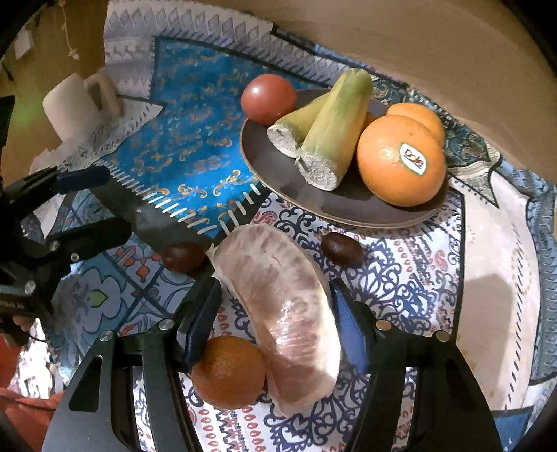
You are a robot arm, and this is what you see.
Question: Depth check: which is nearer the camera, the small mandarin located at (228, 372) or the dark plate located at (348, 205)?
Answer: It's the small mandarin.

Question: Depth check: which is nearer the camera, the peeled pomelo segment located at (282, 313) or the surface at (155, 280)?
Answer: It's the peeled pomelo segment located at (282, 313).

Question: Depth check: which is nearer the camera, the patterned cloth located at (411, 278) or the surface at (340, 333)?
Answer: It's the surface at (340, 333).

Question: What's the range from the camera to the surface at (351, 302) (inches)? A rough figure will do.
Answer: The depth is 4 inches.

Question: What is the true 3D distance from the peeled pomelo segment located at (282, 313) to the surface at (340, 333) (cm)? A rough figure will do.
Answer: Best guess: 3 centimetres.

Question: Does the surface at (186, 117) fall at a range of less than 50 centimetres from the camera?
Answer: Yes

